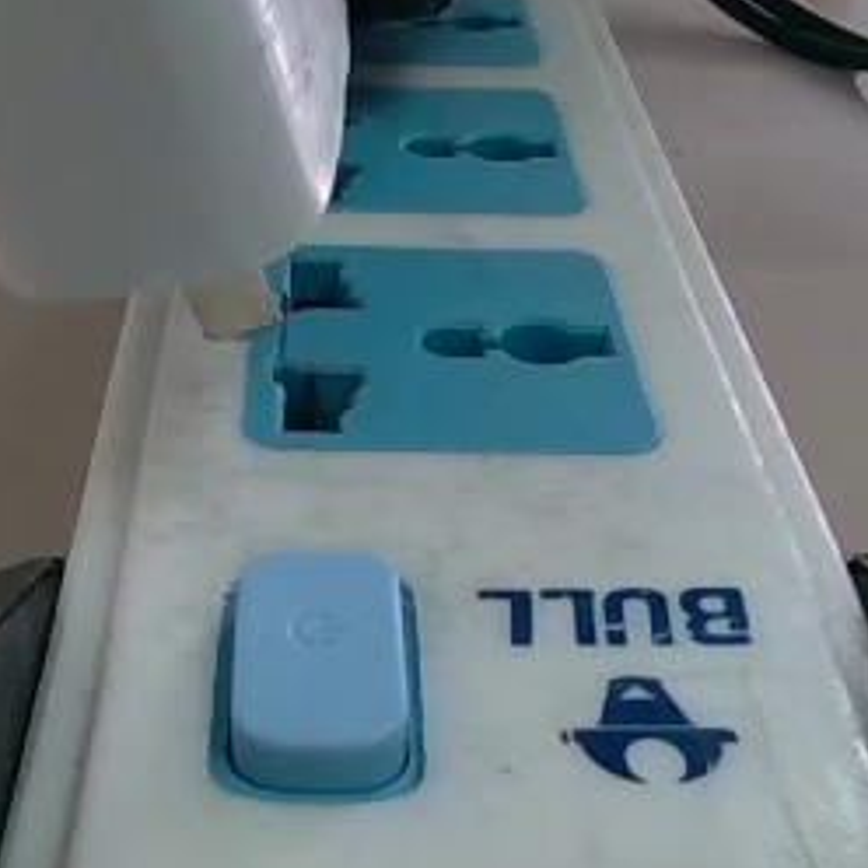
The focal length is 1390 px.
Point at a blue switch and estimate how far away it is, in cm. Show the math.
Pixel: (316, 673)
Edge pixels: (221, 672), (413, 677)
Span in the image = √((413 − 221)² + (677 − 672)²) = 192 px
Real span ≈ 1.1 cm
Distance from the camera = focal length × real span / span in the image = 1390 × 1.1 / 192 = 8.0 cm
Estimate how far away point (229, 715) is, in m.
0.081
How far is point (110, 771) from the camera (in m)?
0.080
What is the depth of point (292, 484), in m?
0.102
